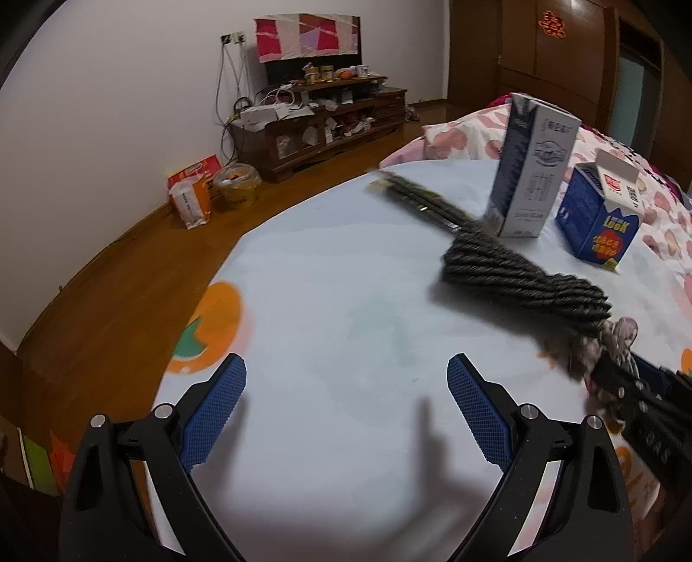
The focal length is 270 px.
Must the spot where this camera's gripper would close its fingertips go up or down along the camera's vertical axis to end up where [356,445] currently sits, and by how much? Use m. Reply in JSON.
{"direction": "down", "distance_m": 0.045}

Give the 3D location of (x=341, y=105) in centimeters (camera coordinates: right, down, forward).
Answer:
(-3.5, -124.7, 155.9)

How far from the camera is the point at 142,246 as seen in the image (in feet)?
4.164

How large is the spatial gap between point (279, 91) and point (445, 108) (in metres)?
2.707

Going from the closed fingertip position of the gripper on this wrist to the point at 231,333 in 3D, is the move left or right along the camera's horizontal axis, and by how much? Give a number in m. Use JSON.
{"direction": "left", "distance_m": 0.072}

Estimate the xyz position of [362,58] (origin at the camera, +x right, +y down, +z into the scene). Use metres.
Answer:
(0.149, -2.080, 1.801)

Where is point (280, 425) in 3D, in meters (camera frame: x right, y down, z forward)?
(-0.034, 0.072, 0.120)

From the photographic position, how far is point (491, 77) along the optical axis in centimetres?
219.5

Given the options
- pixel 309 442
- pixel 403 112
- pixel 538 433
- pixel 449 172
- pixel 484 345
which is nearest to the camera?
pixel 538 433

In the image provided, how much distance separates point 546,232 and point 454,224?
0.121m

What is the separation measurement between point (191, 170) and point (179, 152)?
0.190m

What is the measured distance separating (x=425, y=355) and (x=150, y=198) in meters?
1.847

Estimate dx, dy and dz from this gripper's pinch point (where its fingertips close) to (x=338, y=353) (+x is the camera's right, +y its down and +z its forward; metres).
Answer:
(-0.004, 0.004, 0.016)

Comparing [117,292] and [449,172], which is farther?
[117,292]

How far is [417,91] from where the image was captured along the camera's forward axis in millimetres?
2607

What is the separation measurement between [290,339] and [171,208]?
179.0 centimetres

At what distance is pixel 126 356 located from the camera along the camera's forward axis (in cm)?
81.1

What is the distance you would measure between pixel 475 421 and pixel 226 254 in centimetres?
123.9

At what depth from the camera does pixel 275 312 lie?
0.537 feet

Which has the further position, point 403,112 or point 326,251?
point 403,112

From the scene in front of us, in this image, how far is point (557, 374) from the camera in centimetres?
12.4

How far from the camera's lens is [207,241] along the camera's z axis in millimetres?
1225

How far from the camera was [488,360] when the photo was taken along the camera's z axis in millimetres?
138

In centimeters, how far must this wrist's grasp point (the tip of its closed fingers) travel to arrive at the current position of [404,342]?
3.9

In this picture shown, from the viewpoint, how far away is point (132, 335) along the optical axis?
0.880m

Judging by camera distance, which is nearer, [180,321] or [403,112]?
[180,321]

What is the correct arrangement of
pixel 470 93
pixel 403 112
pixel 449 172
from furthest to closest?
pixel 470 93 → pixel 403 112 → pixel 449 172
